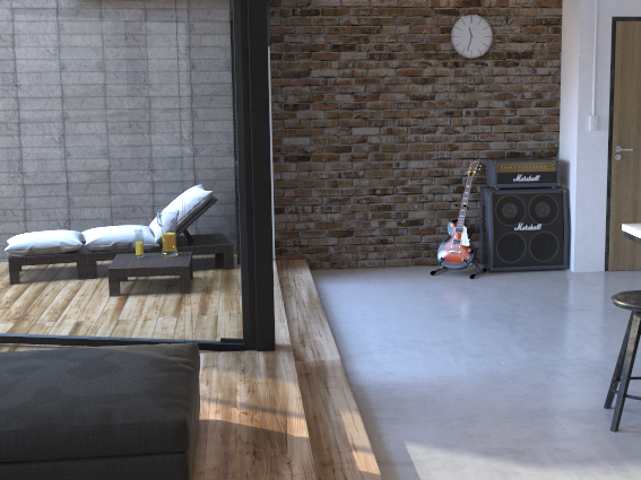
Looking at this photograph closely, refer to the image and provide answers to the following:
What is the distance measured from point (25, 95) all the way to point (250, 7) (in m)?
1.38

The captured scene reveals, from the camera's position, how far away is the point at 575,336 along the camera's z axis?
6.43 metres

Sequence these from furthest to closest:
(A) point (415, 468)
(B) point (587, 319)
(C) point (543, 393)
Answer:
(B) point (587, 319) > (C) point (543, 393) > (A) point (415, 468)

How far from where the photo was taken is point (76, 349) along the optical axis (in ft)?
14.2

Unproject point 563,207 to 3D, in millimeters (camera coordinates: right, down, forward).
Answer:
(2064, -278, 8393)

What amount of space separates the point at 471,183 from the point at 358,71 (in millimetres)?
1377

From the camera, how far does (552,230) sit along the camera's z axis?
839 centimetres

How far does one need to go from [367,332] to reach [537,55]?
129 inches

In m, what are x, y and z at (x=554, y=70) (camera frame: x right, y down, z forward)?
(2.02, -1.47, 8.53)

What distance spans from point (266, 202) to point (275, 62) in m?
3.18

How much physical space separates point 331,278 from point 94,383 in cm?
460

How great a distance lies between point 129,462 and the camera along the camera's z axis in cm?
353

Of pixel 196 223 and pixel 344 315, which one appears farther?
pixel 344 315

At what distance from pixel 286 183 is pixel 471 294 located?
1902mm

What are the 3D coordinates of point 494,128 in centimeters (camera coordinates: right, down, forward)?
(150, -97, 857)

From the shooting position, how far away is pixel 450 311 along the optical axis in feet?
23.5

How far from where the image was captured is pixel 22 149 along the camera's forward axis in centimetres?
569

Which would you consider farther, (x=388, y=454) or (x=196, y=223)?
(x=196, y=223)

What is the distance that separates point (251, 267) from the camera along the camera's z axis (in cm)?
549

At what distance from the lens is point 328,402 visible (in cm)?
499

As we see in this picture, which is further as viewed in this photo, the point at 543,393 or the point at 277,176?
the point at 277,176

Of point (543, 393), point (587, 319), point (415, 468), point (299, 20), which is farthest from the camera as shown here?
point (299, 20)

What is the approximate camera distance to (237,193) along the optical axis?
17.9ft
